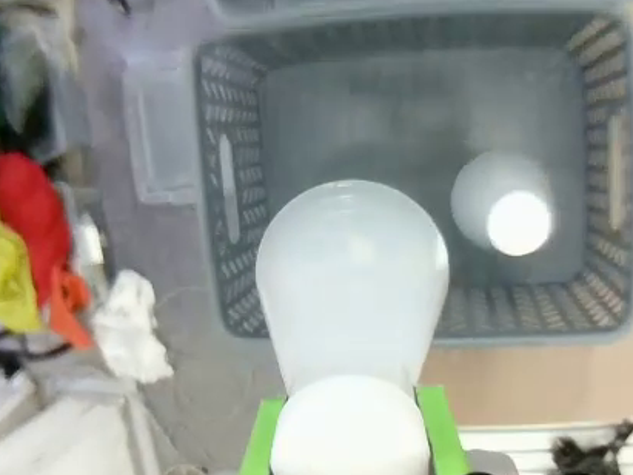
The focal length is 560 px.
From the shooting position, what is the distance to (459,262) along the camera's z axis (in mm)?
479

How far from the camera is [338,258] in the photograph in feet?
0.64

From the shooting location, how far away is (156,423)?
1635mm

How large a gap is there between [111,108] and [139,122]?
10.3cm

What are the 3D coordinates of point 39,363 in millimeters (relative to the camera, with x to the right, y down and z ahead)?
(-937, 414, 1698)

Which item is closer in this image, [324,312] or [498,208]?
[324,312]

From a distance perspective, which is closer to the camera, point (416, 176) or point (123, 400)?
point (416, 176)

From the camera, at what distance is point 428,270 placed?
205 mm

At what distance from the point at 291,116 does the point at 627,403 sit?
0.42 meters

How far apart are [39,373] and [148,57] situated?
1.11 metres

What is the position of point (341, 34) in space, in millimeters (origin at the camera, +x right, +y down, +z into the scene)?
(18, -144, 380)

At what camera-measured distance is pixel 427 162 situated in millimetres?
470

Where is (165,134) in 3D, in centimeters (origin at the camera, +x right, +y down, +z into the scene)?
(-40.2, -27.8, 144.8)

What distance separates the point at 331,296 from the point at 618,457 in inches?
24.60

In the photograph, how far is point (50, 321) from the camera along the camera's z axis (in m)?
1.41

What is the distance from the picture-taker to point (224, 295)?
41.6cm

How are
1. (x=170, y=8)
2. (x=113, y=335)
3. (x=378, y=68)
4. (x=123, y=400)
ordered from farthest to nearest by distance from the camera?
(x=123, y=400) > (x=113, y=335) > (x=170, y=8) > (x=378, y=68)

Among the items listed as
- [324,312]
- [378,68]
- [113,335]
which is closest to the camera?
[324,312]

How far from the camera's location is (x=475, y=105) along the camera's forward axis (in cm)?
45.3

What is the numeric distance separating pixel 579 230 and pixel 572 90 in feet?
0.40

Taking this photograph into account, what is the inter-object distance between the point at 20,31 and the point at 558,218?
152.2 cm

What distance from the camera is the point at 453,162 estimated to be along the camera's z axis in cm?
46.5
